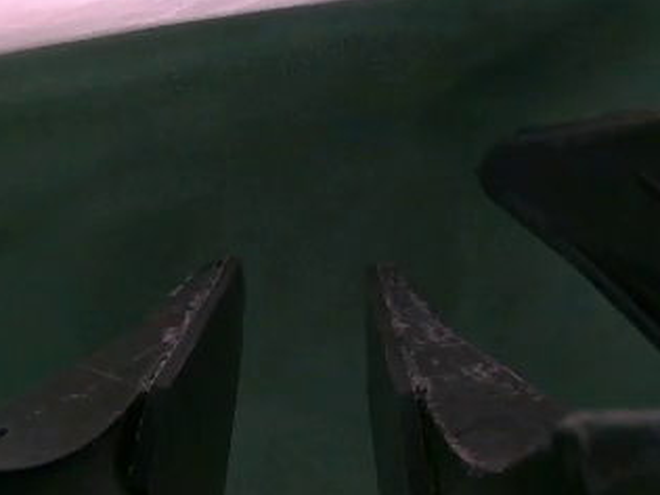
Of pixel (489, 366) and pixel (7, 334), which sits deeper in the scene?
pixel (7, 334)

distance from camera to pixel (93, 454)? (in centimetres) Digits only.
6.8

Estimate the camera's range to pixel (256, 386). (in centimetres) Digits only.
21.9

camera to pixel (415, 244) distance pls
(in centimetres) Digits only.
22.9

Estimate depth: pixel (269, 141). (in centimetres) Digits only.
20.1

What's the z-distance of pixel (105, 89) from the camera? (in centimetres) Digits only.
18.1

